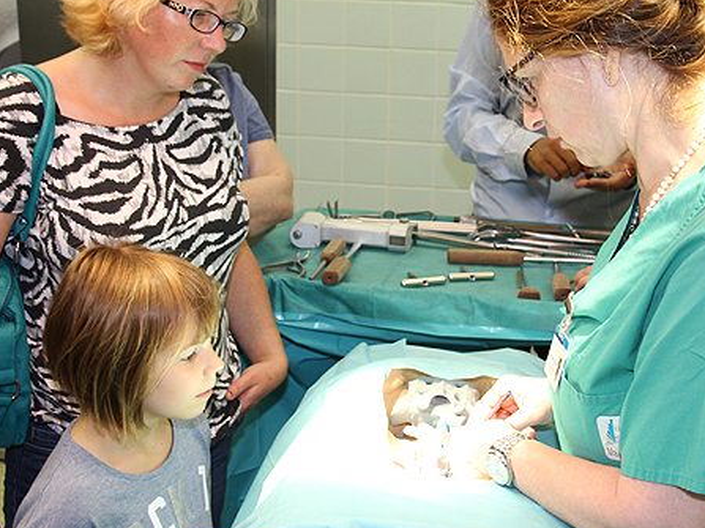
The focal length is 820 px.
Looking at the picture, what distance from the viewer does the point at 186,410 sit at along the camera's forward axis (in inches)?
52.3

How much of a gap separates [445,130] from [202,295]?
6.10 ft

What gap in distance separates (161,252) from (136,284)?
6.2 inches

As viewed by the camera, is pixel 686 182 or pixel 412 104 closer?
pixel 686 182

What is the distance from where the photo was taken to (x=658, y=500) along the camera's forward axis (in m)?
1.00

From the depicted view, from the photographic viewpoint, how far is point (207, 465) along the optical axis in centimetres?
154

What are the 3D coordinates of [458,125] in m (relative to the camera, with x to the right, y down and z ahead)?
(0.39, -0.51, 2.95)

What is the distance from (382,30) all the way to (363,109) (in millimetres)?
379

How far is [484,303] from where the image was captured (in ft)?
6.97

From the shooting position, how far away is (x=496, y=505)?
1236 millimetres

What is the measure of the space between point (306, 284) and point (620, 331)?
1272mm

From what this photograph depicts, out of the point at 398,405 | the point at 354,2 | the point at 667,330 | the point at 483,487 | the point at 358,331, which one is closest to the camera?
the point at 667,330

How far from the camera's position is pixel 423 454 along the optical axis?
1423 millimetres

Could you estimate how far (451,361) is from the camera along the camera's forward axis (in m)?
1.80

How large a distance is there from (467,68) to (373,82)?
101 cm

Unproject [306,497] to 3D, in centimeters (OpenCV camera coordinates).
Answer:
(-7, 36, 129)

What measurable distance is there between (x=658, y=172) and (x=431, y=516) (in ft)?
1.99

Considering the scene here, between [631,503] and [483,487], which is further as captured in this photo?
[483,487]

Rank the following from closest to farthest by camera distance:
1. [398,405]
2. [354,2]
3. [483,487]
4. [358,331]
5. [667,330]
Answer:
[667,330] < [483,487] < [398,405] < [358,331] < [354,2]

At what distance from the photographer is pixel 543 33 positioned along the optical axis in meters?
1.08

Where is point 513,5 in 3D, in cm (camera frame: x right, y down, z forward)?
(22, -36, 111)

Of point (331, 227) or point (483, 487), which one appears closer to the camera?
point (483, 487)

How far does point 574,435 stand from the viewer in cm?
121
